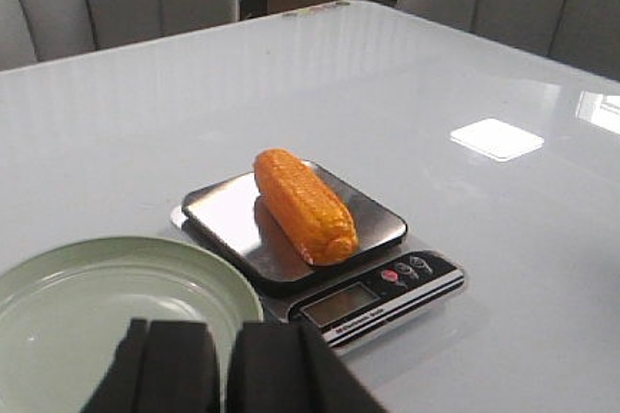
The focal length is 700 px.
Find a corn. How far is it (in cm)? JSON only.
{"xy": [312, 215], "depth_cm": 47.9}
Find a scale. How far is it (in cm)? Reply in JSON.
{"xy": [356, 300], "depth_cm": 48.1}
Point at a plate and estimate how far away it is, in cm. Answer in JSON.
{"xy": [35, 340], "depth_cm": 46.6}
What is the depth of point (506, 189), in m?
0.656
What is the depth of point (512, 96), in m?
0.841
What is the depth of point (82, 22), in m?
1.252
